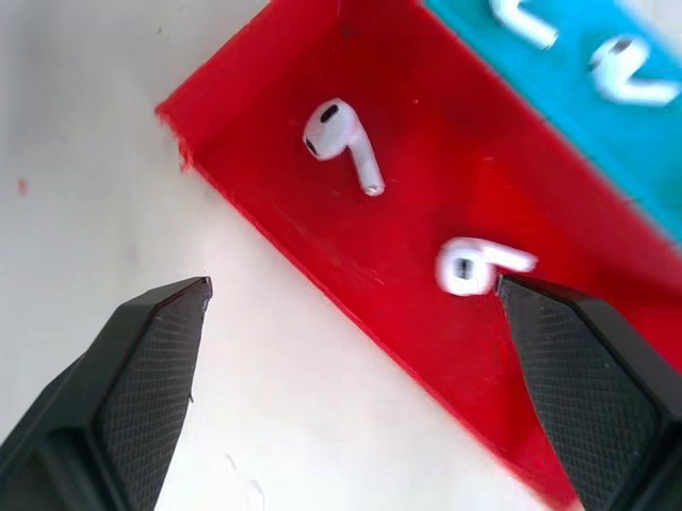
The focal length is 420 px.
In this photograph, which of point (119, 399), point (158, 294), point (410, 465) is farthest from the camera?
point (410, 465)

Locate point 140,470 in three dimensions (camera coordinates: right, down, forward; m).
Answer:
(-0.031, 0.035, 0.066)

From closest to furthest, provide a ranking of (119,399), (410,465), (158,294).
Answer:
(119,399)
(158,294)
(410,465)

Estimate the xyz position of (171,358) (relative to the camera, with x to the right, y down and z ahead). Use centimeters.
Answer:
(-3.1, 2.0, 7.9)

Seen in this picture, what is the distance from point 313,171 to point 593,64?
0.13m

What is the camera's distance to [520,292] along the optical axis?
0.09 metres

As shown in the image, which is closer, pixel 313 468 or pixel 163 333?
pixel 163 333

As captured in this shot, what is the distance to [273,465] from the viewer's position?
0.16 metres

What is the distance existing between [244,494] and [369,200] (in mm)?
126

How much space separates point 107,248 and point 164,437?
0.378 ft

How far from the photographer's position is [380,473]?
0.537ft

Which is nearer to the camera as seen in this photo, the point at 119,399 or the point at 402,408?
the point at 119,399

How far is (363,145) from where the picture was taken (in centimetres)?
16.3

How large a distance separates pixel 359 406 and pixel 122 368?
0.394 feet

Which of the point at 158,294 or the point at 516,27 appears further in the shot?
the point at 516,27

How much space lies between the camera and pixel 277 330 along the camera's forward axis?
167mm

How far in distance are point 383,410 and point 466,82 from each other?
5.13 inches

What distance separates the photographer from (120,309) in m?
0.08

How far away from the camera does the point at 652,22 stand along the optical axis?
0.20 meters

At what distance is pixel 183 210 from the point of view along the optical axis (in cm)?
16.8

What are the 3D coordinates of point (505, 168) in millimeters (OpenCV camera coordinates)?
(72, -36, 176)

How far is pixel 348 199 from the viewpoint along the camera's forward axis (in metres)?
0.17

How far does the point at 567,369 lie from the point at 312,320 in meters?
0.11
